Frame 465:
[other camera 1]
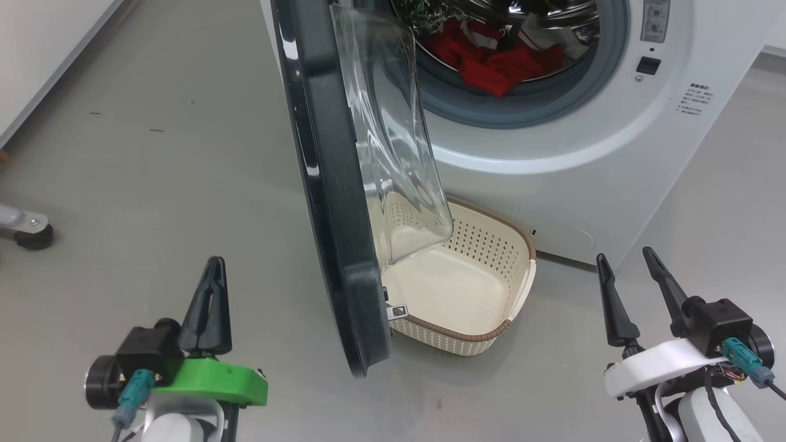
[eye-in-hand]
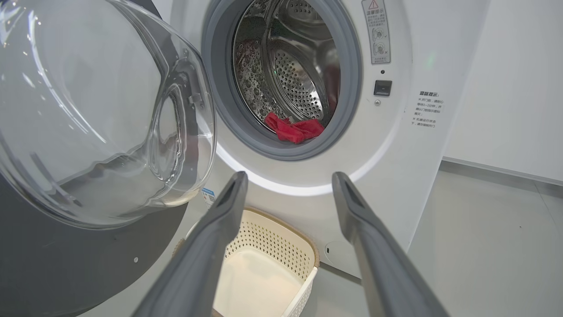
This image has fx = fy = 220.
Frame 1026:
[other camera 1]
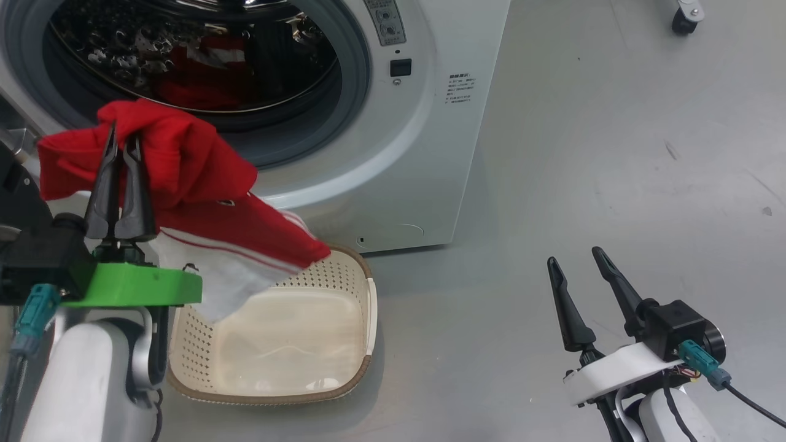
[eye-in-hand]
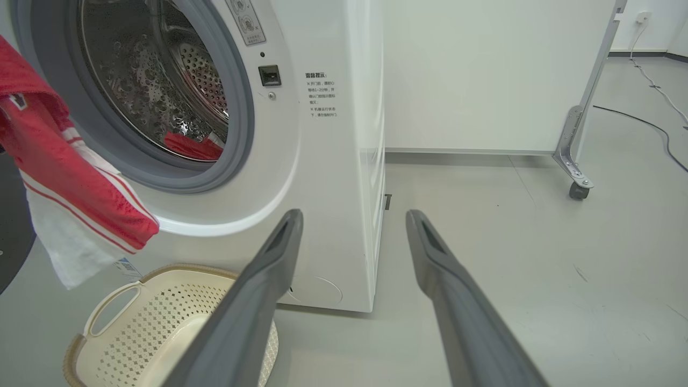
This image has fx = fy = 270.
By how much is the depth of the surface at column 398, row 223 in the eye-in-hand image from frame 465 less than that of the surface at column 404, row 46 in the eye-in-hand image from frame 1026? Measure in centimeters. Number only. 36.1
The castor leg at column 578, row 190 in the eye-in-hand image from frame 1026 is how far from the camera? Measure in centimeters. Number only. 71.7
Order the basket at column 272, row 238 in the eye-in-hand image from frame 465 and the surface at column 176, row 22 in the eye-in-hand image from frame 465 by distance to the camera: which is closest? surface at column 176, row 22 in the eye-in-hand image from frame 465
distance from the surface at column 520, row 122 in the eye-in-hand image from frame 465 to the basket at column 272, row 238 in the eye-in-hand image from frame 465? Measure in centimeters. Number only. 82.2
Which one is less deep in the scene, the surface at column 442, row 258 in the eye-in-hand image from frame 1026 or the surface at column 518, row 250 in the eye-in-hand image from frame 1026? surface at column 442, row 258 in the eye-in-hand image from frame 1026
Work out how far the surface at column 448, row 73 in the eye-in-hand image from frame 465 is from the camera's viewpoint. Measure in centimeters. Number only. 23.4
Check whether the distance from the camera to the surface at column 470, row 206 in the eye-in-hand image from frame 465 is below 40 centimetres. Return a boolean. false
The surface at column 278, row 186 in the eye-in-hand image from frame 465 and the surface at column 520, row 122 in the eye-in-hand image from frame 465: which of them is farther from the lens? surface at column 520, row 122 in the eye-in-hand image from frame 465
